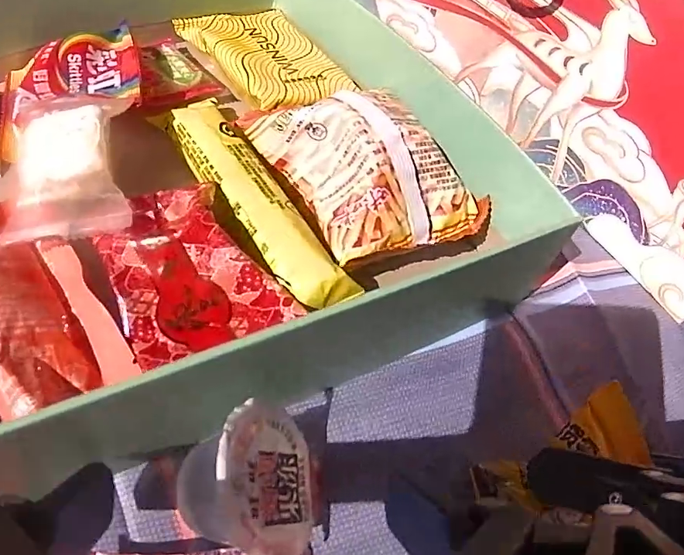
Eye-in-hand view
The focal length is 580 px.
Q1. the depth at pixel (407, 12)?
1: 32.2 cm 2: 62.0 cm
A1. 1

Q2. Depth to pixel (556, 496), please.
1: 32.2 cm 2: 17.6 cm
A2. 2

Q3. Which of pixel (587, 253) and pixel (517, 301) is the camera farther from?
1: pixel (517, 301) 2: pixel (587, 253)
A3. 2

